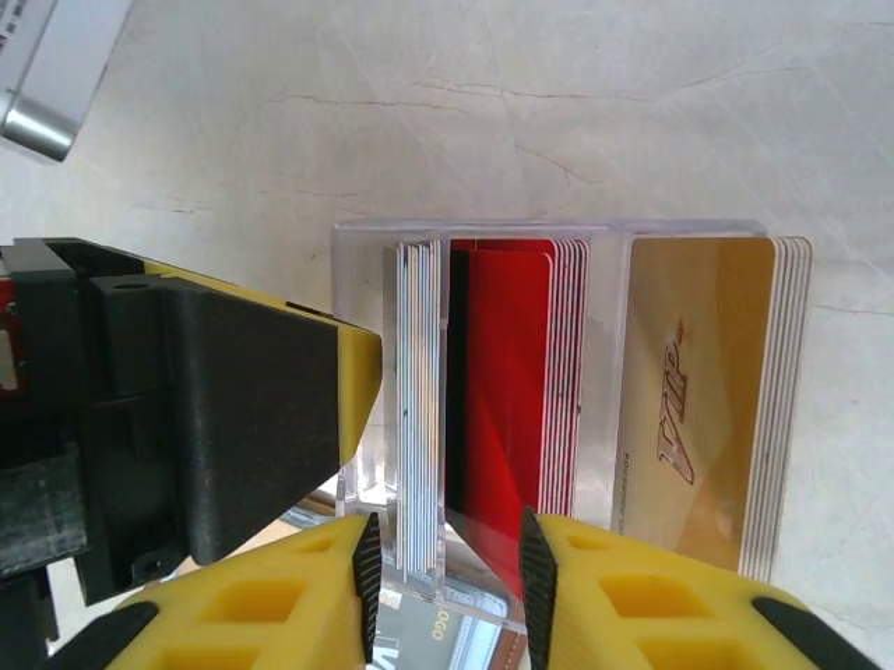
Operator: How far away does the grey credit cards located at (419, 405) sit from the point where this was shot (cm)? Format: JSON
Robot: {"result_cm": 13.4}
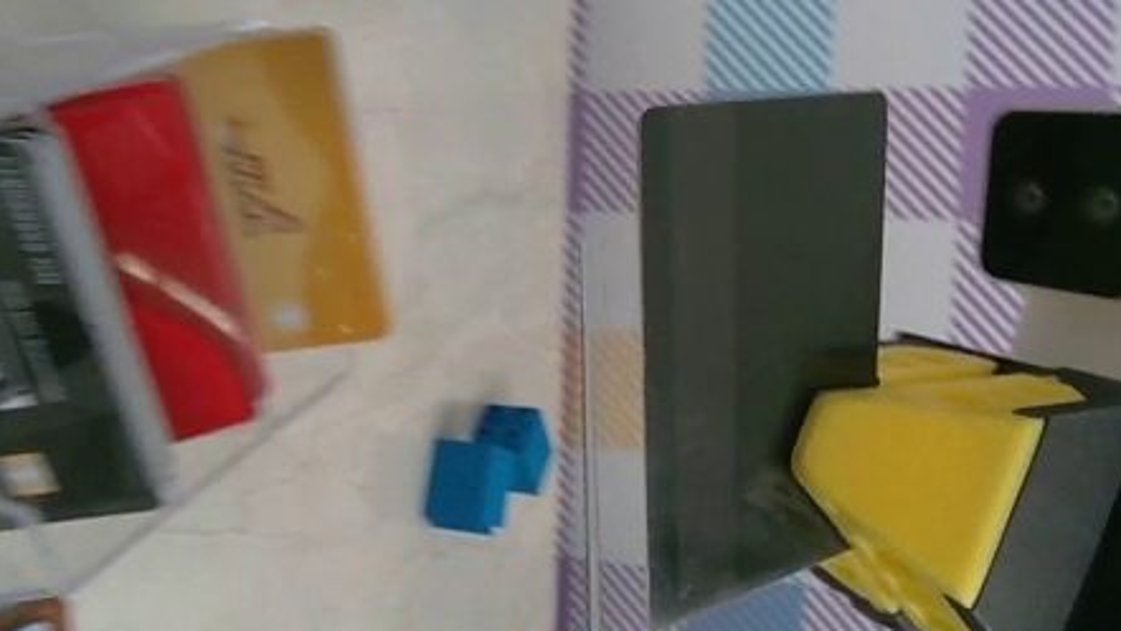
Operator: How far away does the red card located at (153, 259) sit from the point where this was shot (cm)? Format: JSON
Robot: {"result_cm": 22.8}
